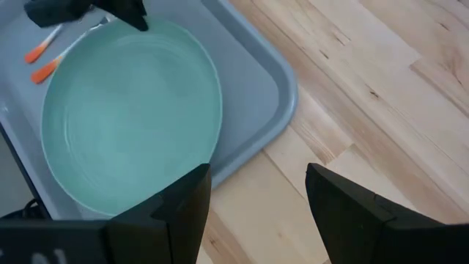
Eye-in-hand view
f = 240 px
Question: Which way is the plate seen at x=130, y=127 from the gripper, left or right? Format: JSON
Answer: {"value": "left"}

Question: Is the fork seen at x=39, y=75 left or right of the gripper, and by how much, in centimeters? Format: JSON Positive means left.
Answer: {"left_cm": 31.3}

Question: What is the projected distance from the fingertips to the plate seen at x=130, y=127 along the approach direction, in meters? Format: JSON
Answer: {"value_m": 0.211}

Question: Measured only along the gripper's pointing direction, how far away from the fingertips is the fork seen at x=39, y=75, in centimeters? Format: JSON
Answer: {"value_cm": 27.0}

